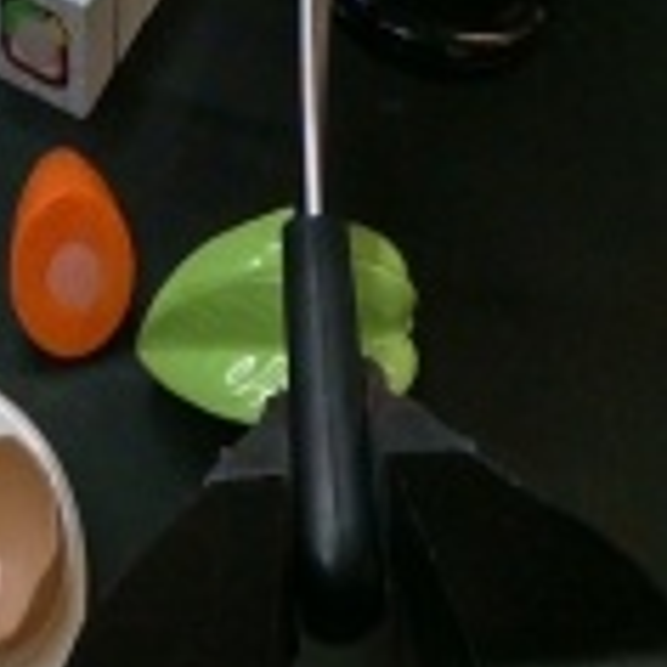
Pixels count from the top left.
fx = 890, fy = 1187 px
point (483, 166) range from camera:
360 millimeters
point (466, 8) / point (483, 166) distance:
64 millimeters
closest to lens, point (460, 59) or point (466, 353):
Point (466, 353)
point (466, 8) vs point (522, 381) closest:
Point (522, 381)
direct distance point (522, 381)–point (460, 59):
120 millimeters
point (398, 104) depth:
366 millimeters
